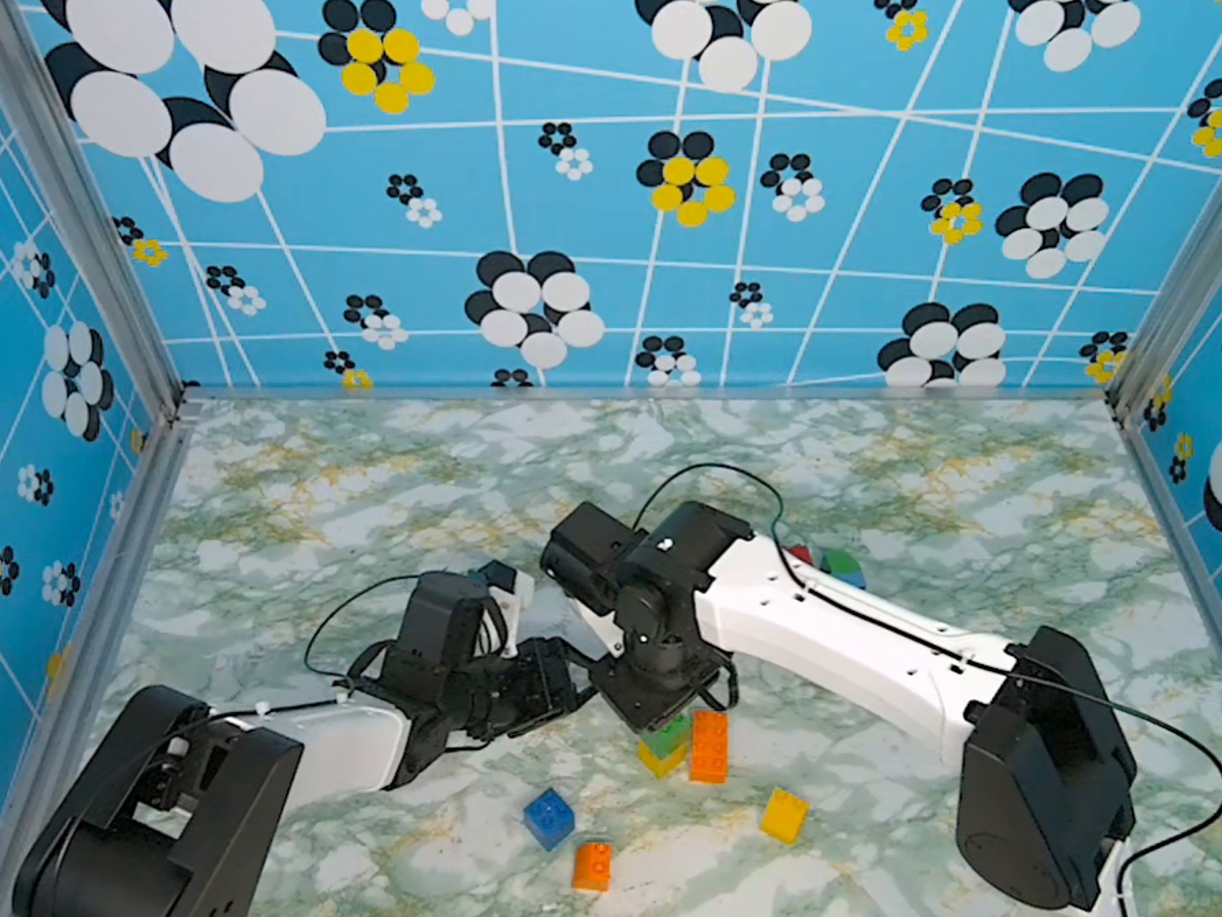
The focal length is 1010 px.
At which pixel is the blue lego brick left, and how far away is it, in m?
(548, 819), 0.860 m
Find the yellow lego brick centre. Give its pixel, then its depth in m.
(786, 815), 0.884 m
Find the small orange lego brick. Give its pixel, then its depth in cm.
(595, 864), 84.9 cm
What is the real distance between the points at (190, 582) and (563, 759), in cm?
44.4
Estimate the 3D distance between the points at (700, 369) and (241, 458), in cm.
56.4
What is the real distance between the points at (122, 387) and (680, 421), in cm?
66.0
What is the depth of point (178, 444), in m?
1.206
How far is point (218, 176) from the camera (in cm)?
104.3
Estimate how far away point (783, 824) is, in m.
0.881
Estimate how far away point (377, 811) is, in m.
0.903
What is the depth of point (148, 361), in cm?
120.5
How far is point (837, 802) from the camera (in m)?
0.909
